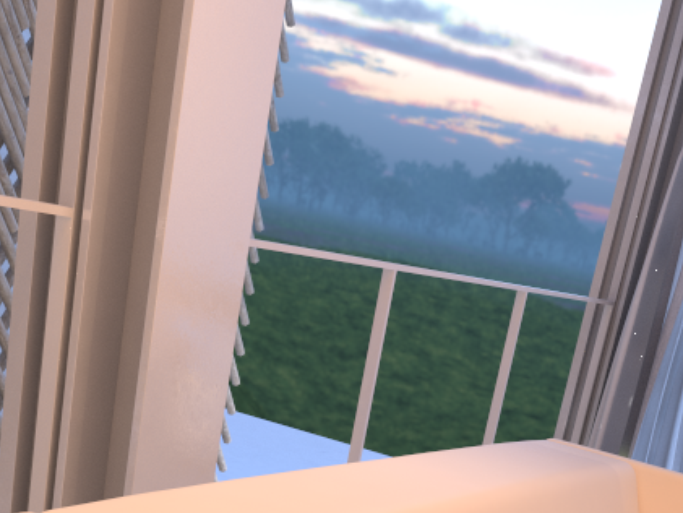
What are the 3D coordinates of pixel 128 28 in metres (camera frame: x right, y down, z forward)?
(-0.18, -0.18, 1.36)

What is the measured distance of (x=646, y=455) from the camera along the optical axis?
9.82 ft

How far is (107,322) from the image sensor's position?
138cm

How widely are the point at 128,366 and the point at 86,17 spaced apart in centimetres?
30

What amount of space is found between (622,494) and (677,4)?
175cm

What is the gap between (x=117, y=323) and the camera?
55.0 inches

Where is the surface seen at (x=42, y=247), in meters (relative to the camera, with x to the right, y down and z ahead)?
(-0.28, 0.00, 1.38)

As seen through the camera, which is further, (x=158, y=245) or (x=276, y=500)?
(x=158, y=245)

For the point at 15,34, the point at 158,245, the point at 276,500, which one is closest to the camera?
the point at 276,500

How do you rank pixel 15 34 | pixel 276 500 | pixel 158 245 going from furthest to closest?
pixel 15 34
pixel 158 245
pixel 276 500

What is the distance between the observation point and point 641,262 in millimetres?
3053

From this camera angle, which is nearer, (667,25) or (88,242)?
(88,242)

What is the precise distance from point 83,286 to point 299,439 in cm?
1144

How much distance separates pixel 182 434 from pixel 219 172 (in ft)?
0.78

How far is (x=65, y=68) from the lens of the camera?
4.54 feet

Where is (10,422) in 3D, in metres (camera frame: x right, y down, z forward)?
(-0.33, 0.16, 1.38)

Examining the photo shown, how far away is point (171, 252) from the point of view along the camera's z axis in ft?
4.33

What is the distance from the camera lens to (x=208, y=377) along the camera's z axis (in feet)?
4.62

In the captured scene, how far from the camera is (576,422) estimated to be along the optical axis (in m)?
3.02

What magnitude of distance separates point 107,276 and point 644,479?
63 centimetres

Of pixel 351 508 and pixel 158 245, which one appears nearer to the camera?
pixel 351 508

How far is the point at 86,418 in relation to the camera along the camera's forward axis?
4.50ft

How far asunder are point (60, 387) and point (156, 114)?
0.86 ft
